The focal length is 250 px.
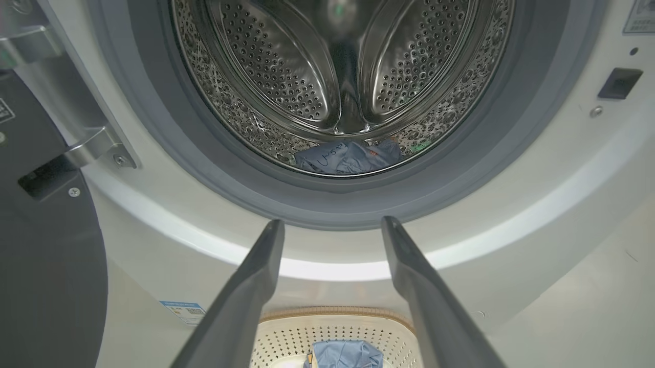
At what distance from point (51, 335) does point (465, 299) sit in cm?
42.5

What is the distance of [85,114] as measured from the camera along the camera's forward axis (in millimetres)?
187

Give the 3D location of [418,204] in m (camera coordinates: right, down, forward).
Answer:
(0.089, 0.007, 0.241)

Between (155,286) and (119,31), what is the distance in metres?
0.316

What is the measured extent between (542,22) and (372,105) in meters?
0.354

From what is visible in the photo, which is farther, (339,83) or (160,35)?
(339,83)

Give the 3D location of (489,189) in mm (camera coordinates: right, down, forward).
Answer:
(154, -7, 232)

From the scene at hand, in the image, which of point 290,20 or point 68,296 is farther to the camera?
point 290,20

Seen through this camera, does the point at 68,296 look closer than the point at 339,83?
Yes

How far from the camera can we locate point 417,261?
0.266 ft

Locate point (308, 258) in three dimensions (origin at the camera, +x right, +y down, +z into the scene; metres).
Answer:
(-0.021, 0.075, 0.304)

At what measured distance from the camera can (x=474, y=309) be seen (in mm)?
369

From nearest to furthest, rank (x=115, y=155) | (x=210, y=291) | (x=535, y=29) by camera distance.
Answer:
(x=535, y=29) → (x=115, y=155) → (x=210, y=291)

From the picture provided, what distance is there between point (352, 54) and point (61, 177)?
1.418 feet

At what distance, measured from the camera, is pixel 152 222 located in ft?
0.833

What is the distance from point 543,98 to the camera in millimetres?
171

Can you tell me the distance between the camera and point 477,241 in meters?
0.268

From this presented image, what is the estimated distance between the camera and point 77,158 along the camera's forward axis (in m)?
0.179

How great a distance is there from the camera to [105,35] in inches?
6.00

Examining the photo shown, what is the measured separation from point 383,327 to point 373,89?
1.369ft

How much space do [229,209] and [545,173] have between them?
29.9cm

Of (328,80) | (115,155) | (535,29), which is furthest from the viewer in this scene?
(328,80)

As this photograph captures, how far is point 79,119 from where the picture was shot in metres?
0.187
